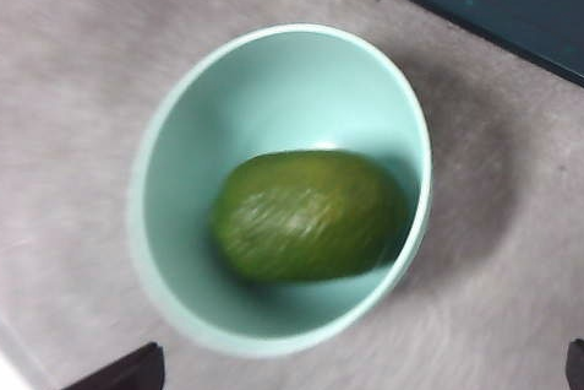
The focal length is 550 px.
how much sideways and how much vertical for the gripper to target the avocado at 309,216
Answer in a sentence.
Centering the claw on the avocado at 309,216 means moving it 21 millimeters left and 5 millimeters up.
What forward distance along the gripper's axis separates the fingertips from the avocado at 309,216? Answer in a sentence.
The fingertips would draw even with the avocado at 309,216 after a forward move of 79 millimeters.
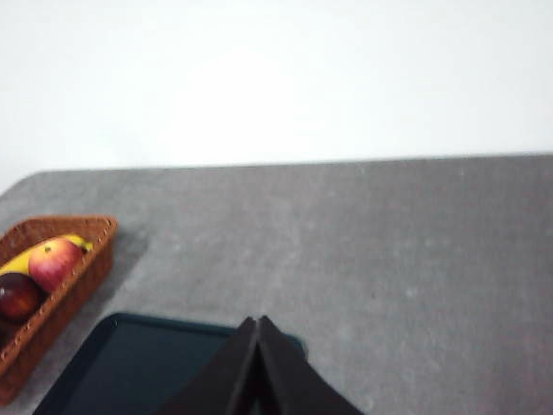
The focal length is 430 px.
how much sideways and how much vertical for the gripper to target the dark tray at 126,381
Answer in a sentence.
Centering the claw on the dark tray at 126,381 means moving it 139 millimeters left and 249 millimeters down.
What forward distance along the gripper's axis separates the fingertips from the dark tray at 126,381? Answer in a sentence.
The fingertips would draw even with the dark tray at 126,381 after a forward move of 266 millimeters.
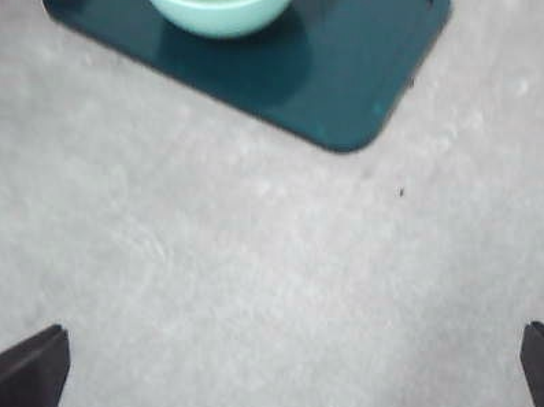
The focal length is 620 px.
how much sideways and how much vertical for the gripper to target the dark tray at 351,59
Answer in a sentence.
Centering the claw on the dark tray at 351,59 means moving it 39 millimeters right and 5 millimeters up.
What forward distance along the gripper's axis separates the fingertips from the dark tray at 351,59? Answer in a sentence.
The fingertips would draw even with the dark tray at 351,59 after a forward move of 329 millimeters.
